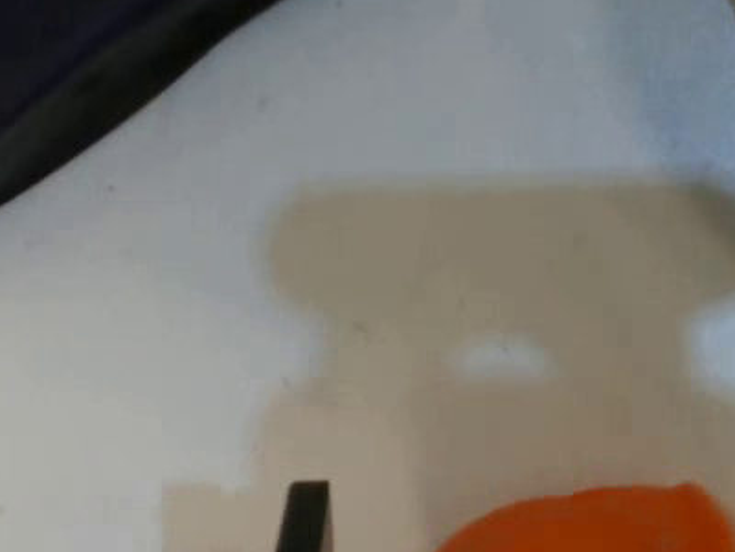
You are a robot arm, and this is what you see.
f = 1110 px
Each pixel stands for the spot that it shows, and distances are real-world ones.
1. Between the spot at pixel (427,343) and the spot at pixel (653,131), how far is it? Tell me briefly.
Around 6.2 cm, point to point.
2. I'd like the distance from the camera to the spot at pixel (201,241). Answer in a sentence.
Its depth is about 24.0 cm.
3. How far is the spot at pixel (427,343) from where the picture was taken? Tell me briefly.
23.0 cm.
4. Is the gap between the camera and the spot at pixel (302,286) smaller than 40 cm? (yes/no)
yes
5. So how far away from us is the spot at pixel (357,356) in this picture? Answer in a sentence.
It's roughly 23.4 cm from the lens.
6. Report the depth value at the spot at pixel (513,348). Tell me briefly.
Depth: 22.7 cm.
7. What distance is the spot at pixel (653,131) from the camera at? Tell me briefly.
Around 22.0 cm.
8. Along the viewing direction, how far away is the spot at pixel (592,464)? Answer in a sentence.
It's roughly 22.4 cm from the lens.
